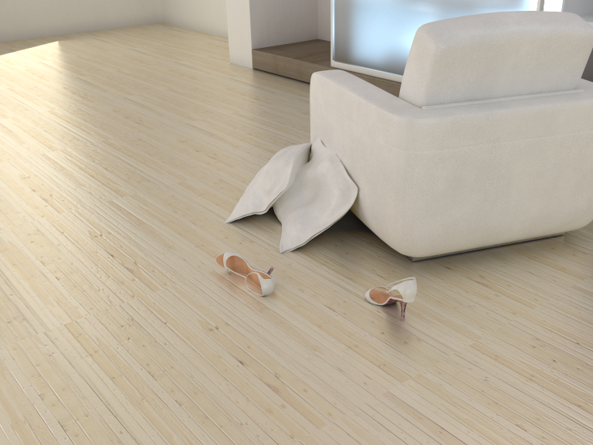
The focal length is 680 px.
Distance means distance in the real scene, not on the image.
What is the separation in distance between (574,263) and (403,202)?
707 mm

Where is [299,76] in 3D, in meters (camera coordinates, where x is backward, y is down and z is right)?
(-5.25, -1.12, 0.03)

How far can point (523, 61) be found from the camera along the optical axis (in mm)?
2320

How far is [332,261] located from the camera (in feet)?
8.38

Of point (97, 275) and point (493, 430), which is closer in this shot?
point (493, 430)

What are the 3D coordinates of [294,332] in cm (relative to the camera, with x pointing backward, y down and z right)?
(-213, 34, -1)

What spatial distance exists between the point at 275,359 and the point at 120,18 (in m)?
6.91

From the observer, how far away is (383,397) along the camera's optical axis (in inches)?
72.0

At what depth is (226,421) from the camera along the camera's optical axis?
5.77 ft

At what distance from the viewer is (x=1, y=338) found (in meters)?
2.14

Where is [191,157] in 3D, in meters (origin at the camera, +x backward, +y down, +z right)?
(-3.69, -0.35, -0.56)

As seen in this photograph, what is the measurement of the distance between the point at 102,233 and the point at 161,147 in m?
1.13

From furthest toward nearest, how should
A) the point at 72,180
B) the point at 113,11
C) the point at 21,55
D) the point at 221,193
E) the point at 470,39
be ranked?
1. the point at 113,11
2. the point at 21,55
3. the point at 72,180
4. the point at 221,193
5. the point at 470,39

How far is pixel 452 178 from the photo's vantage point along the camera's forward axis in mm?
2304

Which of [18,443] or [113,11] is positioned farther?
[113,11]

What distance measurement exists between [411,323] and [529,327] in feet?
1.18

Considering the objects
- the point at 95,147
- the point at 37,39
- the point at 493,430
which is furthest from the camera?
the point at 37,39

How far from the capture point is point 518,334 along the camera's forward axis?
2.08m

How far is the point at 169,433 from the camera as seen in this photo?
5.66 feet

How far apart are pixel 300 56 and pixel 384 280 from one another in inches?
131

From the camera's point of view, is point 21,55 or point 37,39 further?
point 37,39

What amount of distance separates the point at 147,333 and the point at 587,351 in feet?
4.36

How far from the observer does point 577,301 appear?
225 cm
